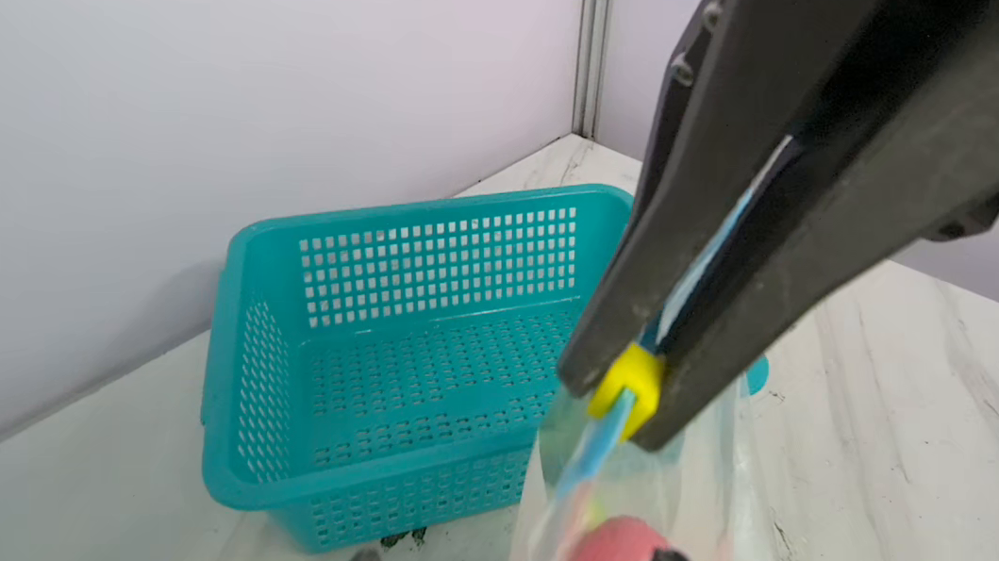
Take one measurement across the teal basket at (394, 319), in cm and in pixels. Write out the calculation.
Actual span ≈ 24.5 cm
Opposite edges: (402, 205), (438, 521)
Apparent span = sqrt((438 - 402)^2 + (521 - 205)^2) = 318 px
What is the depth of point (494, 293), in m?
0.606
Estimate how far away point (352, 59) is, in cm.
62.7
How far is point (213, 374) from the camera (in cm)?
39.1
